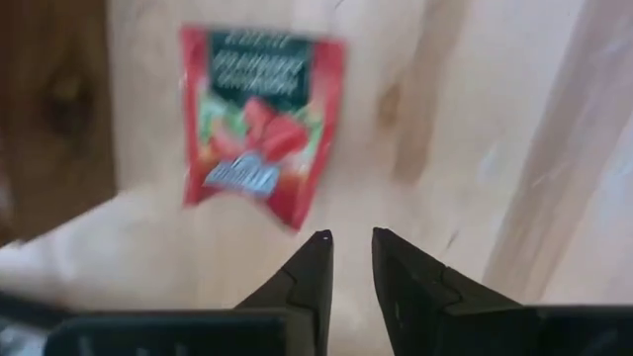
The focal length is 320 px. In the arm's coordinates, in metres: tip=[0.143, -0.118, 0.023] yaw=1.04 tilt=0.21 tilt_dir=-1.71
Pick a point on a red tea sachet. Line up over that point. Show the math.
Red tea sachet: pixel (259, 118)
Going straight down, the gripper lands at: (357, 193)
Gap right in the picture ≈ -0.041 m
Gap up in the picture ≈ 0.033 m
Picture right, in the arm's axes = (cos(yaw), sin(yaw)) = (cos(1.04), sin(1.04)) = (0.506, 0.862)
Picture up, in the arm's axes = (-sin(yaw), cos(yaw)) = (-0.862, 0.506)
Move = gap right × picture right + gap up × picture up = -0.041 × (0.506, 0.862) + 0.033 × (-0.862, 0.506) = (-0.049, -0.019) m
Goal = tip + move = (0.143, -0.118) + (-0.049, -0.019) = (0.094, -0.137) m
Length of the move = √((-0.049)² + (-0.019)²) = 0.053 m
Lined up to begin with (within 0.02 m)? 0.053 ≥ 0.02, so no
